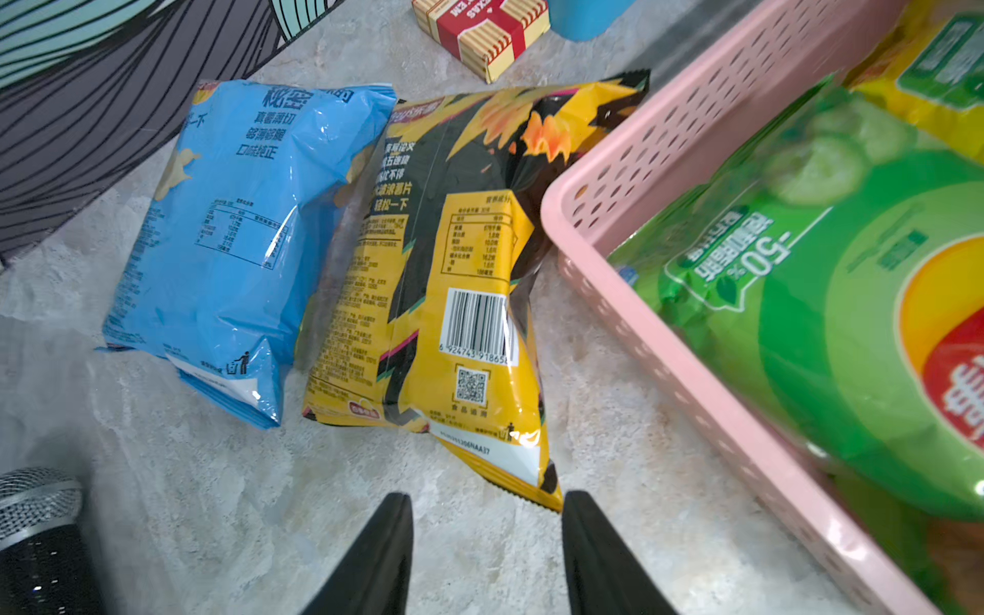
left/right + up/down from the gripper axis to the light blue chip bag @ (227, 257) left 14.1 cm, then up 2.8 cm
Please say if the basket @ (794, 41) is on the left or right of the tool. right
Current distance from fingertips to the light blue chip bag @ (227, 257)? 18.6 cm
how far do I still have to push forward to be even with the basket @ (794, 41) 19.5 cm
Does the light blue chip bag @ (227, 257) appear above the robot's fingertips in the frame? yes
